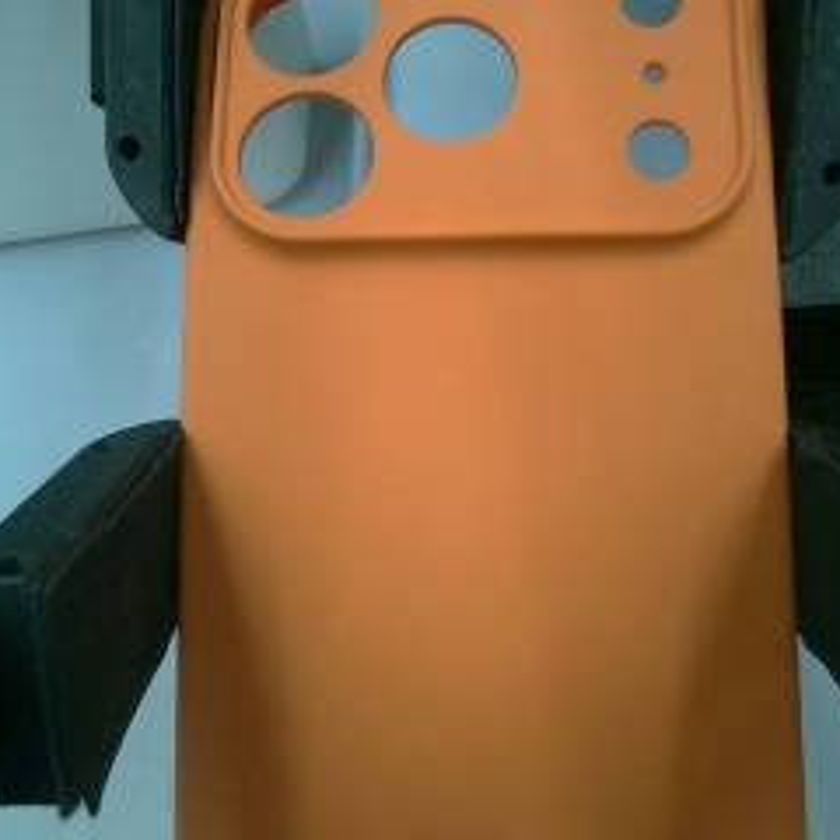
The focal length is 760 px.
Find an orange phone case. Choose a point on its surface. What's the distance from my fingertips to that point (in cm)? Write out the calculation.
Where the fingertips would meet: pixel (461, 470), depth ≈ 11.4 cm
Orange phone case: pixel (491, 649), depth ≈ 8.1 cm
Ahead = object depth - fingertip depth = 8.1 - 11.4 = -3.3 cm
Right of the fingertips ≈ 0.1 cm
Down from the fingertips ≈ 1.7 cm
Total distance = √(ahead² + right² + down²) = √((-3.3)² + 0.1² + 1.7²) = 3.7 cm
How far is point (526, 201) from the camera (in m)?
0.088
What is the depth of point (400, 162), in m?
0.089
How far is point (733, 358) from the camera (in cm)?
8.7
